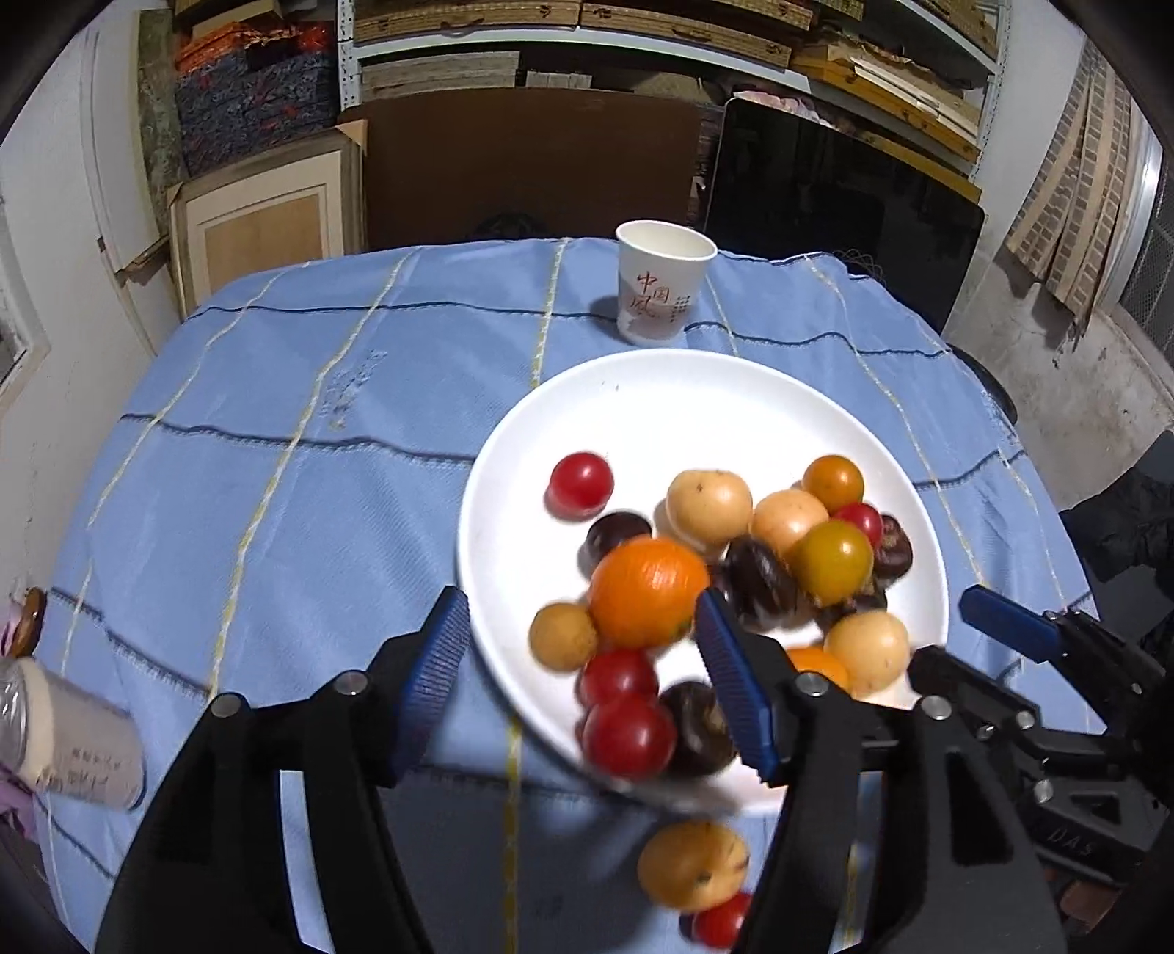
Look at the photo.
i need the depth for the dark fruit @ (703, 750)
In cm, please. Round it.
13 cm
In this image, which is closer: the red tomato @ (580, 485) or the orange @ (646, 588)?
the orange
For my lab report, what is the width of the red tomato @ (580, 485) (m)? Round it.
0.03 m
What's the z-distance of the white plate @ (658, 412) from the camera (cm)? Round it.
27 cm
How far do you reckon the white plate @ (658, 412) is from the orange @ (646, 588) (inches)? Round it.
6 in
